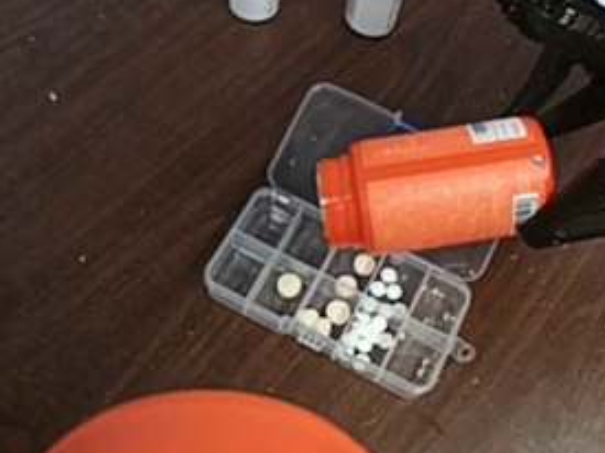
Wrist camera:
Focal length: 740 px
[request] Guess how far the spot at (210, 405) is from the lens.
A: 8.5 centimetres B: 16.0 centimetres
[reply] A
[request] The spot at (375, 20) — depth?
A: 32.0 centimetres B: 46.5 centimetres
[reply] B
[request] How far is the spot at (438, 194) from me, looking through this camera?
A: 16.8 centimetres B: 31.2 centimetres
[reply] B
